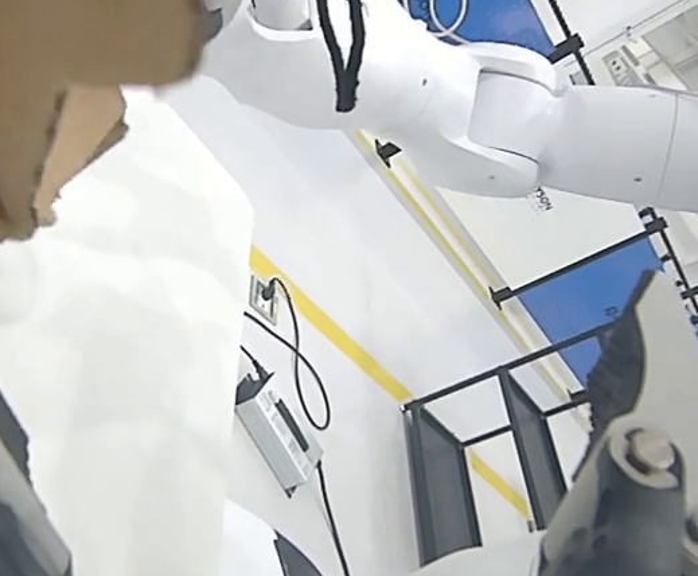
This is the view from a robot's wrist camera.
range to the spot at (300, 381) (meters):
1.87
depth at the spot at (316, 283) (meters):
2.25
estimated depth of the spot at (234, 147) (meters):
2.13
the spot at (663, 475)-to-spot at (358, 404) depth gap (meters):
2.03
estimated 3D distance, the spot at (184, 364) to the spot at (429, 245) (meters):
3.21
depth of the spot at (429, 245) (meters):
3.66
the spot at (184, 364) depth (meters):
0.52
